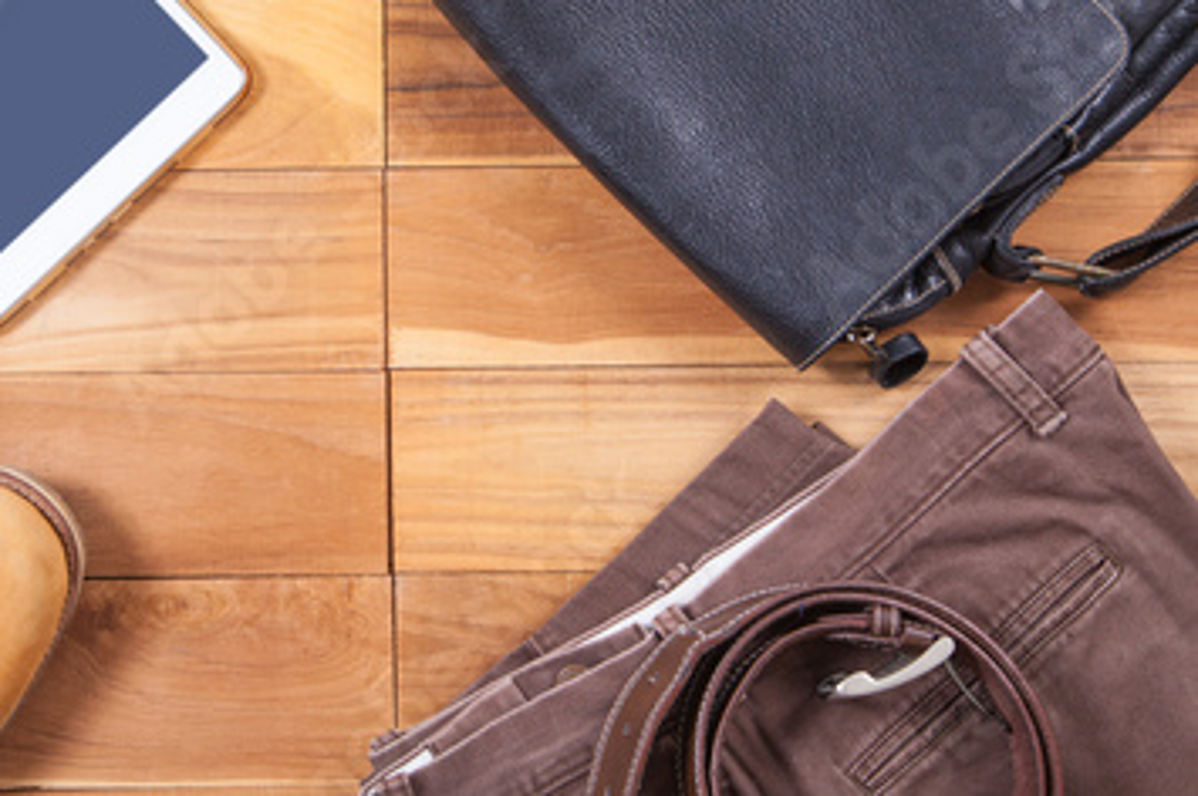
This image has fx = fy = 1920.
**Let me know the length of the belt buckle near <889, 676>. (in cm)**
4.5 centimetres

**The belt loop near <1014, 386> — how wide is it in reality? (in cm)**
1.1 centimetres

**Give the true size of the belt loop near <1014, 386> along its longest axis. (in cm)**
4.2 centimetres

